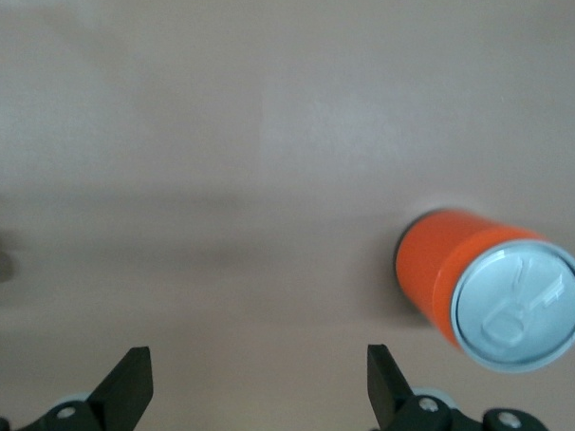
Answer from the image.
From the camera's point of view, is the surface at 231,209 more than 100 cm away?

No.

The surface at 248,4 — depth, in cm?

About 56.8 cm.

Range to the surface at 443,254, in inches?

About 18.8 in.

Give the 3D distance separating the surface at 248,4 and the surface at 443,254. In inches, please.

About 18.6 in.

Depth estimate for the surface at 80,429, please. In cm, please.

About 9.7 cm.

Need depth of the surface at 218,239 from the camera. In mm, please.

About 631 mm.

